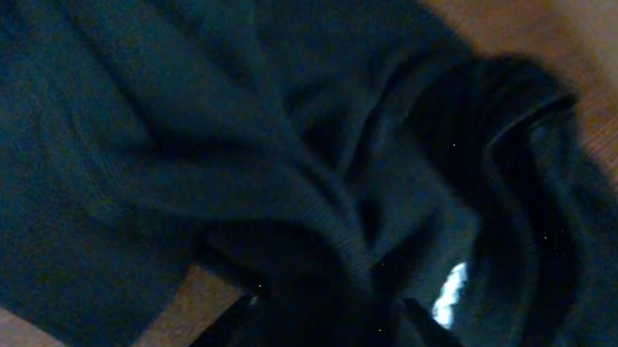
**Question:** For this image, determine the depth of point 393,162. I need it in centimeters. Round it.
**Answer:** approximately 12 centimeters

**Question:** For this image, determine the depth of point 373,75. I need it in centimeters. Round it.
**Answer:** approximately 15 centimeters

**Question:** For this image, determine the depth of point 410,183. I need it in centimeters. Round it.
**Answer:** approximately 12 centimeters

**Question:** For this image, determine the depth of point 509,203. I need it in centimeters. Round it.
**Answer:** approximately 13 centimeters

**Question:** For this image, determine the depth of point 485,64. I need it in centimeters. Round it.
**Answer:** approximately 15 centimeters

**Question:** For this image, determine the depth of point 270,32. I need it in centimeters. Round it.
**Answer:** approximately 16 centimeters

